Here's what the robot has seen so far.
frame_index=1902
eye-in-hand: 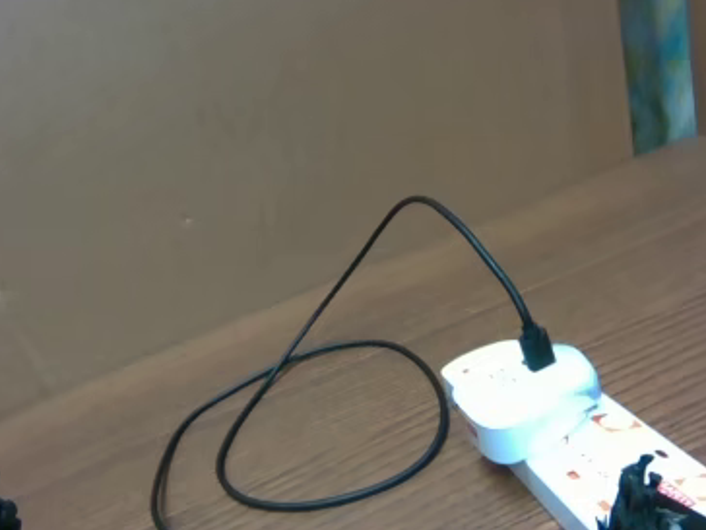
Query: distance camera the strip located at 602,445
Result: The strip located at 602,445 is at a depth of 31.1 centimetres.
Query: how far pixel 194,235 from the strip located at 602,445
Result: A string stretched from pixel 194,235 to the strip located at 602,445 would measure 42.2 centimetres.
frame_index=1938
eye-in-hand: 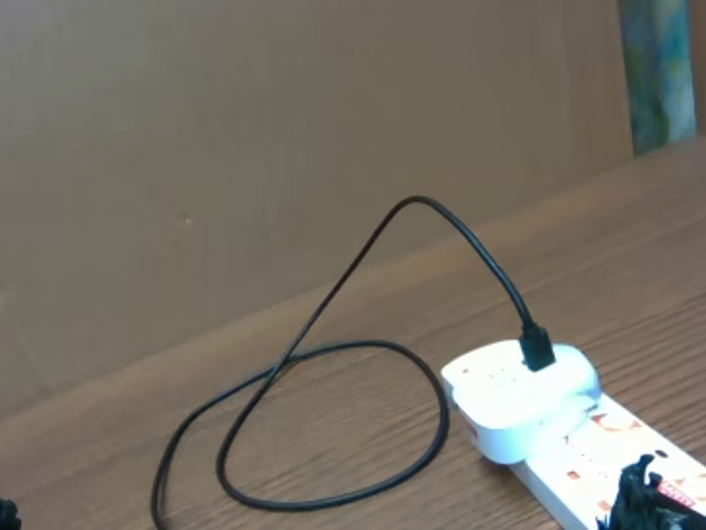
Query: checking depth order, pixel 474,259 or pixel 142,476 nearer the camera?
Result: Of pixel 474,259 and pixel 142,476, nearest the camera position is pixel 142,476.
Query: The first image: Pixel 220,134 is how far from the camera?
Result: The camera is separated from pixel 220,134 by 58.9 centimetres.
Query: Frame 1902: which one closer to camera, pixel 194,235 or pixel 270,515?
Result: For pixel 194,235 versus pixel 270,515, closer to the camera is pixel 270,515.
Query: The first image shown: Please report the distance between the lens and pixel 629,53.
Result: Pixel 629,53 sits 68.4 centimetres from the camera.
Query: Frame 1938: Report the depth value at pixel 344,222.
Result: Seen from the camera, pixel 344,222 lies at a depth of 64.7 centimetres.
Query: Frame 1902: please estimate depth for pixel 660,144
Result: The depth of pixel 660,144 is 72.2 centimetres.
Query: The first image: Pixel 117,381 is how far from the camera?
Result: In camera coordinates, pixel 117,381 has a depth of 59.2 centimetres.
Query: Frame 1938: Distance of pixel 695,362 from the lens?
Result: The estimated depth of pixel 695,362 from the camera is 38.5 centimetres.
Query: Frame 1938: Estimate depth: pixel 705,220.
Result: The distance between the lens and pixel 705,220 is 53.3 centimetres.
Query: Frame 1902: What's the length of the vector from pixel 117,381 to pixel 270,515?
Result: The real-world distance between pixel 117,381 and pixel 270,515 is approximately 28.9 centimetres.
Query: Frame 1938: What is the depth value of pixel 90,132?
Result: The range from the camera to pixel 90,132 is 55.6 centimetres.
